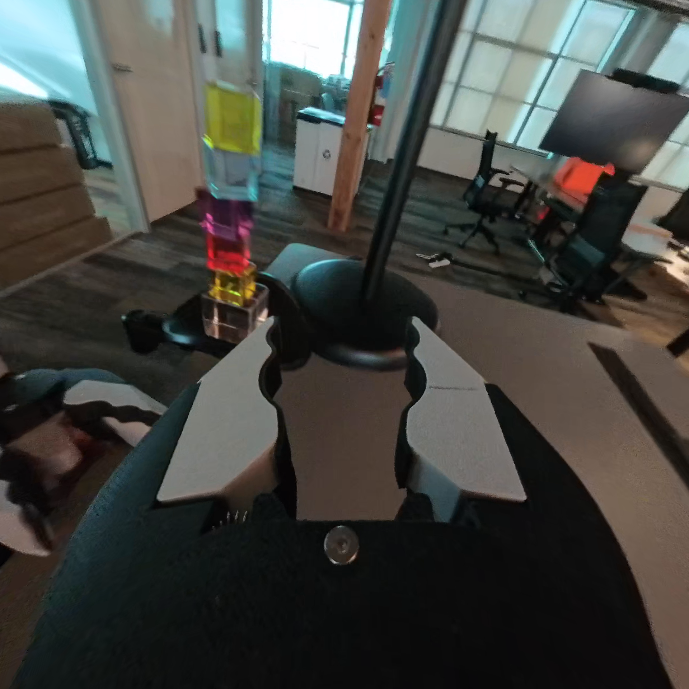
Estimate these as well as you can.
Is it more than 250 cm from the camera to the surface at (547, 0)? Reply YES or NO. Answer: YES.
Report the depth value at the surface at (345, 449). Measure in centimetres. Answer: ~27.7 cm.
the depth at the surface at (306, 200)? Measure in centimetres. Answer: ~336.8 cm.
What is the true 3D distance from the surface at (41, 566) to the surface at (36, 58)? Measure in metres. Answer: ~3.946 m.
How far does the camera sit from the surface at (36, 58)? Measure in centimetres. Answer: ~231.0 cm.
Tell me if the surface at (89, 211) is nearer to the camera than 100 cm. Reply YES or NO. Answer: NO.
